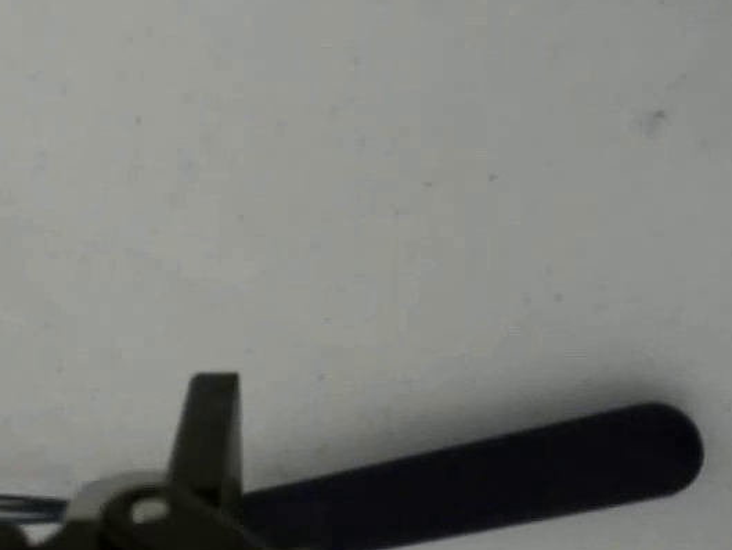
Q: For this image, determine the depth of the surface at <114, 248>. [metres] Reply in plain English.
A: The distance between the lens and the surface at <114, 248> is 0.267 meters.
Q: Going by depth from the camera, is the surface at <72, 478> the nearer one relative to the surface at <454, 130>? Yes or no?
A: no
Q: Can you tell how far the surface at <296, 229> is from the camera in metres? Reply in plain English.
A: The surface at <296, 229> lies at roughly 0.261 meters from the camera.
Q: For this image, determine the depth of the surface at <702, 391>. [metres] Reply in plain English.
A: The surface at <702, 391> sits 0.267 meters from the camera.
